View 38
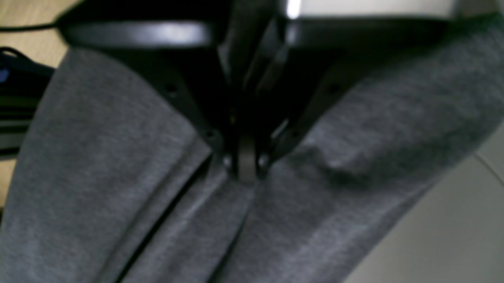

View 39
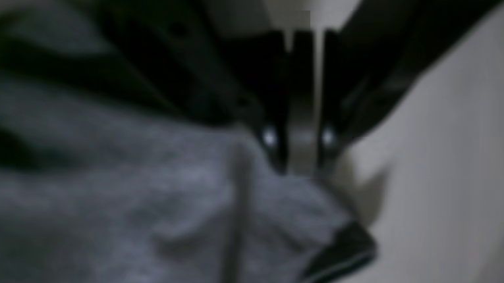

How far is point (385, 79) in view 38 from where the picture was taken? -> 0.112 metres
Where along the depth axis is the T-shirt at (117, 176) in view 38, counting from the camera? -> 0.123 metres
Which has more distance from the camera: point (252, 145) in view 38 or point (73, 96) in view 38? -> Point (73, 96) in view 38
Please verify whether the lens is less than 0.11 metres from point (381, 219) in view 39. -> No
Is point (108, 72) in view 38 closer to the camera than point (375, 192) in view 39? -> Yes
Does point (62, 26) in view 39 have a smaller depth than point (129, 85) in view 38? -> No
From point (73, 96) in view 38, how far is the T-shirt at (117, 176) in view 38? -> 0.052 metres
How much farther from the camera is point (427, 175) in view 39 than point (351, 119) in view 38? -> 0.194 metres
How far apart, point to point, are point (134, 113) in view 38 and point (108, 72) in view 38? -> 0.026 metres
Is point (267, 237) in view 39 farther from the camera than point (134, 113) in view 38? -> Yes
